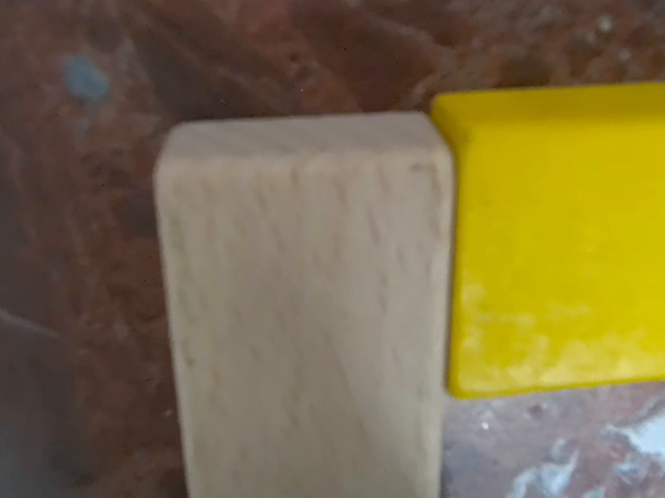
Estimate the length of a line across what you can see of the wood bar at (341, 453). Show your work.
True size ≈ 2.9 cm
Endpoints: (185, 464), (441, 447)
Apparent size = sqrt((441 - 185)^2 + (464 - 447)^2) = 257 px
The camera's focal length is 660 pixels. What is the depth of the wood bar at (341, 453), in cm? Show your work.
Depth = focal length * true size / apparent size = 660 * 2.9 / 257 = 7.4 cm
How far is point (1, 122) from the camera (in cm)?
7.2
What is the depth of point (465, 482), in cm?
9.7
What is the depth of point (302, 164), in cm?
6.3
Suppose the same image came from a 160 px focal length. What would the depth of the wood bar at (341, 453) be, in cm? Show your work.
Depth = focal length * true size / apparent size = 160 * 2.9 / 257 = 1.8 cm
